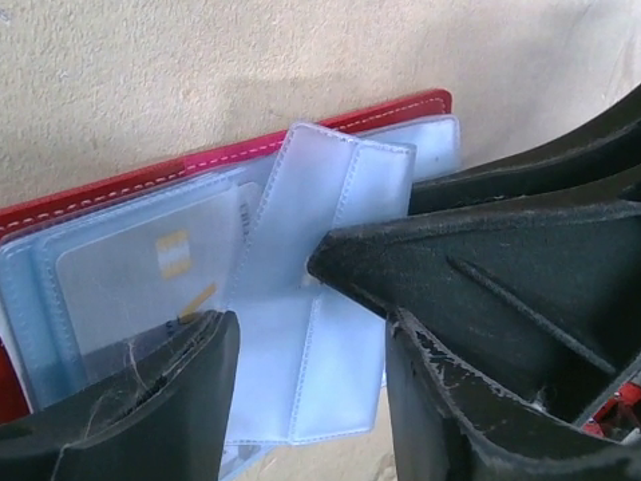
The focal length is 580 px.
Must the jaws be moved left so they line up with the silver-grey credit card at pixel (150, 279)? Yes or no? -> Yes
